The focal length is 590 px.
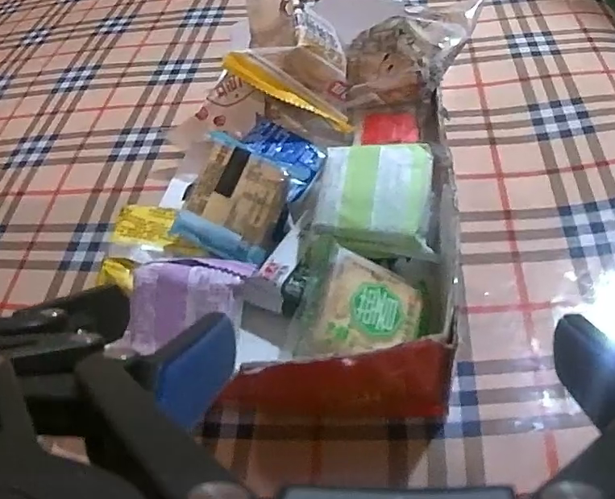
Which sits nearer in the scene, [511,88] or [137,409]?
[137,409]

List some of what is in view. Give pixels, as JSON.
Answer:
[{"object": "shallow cardboard box", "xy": [352, 383]}]

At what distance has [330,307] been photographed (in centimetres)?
25.6

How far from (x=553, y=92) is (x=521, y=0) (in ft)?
0.52

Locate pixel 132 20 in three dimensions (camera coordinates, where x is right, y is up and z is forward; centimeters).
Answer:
(-18.5, 22.8, 58.2)

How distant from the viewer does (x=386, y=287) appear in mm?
260

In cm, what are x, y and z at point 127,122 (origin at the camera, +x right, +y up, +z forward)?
(-14.0, 9.4, 45.2)

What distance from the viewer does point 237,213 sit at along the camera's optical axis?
0.30m

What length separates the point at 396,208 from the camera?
272 mm

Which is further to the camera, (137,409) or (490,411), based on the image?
(490,411)

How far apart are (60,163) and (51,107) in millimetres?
90

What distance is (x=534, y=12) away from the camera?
49.1cm

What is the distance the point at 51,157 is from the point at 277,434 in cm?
28.7

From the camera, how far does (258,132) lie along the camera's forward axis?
327mm

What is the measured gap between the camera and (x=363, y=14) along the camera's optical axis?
18.11 inches

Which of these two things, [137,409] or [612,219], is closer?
[137,409]

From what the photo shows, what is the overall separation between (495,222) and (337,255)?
0.12 m

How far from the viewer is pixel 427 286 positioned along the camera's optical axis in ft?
0.88
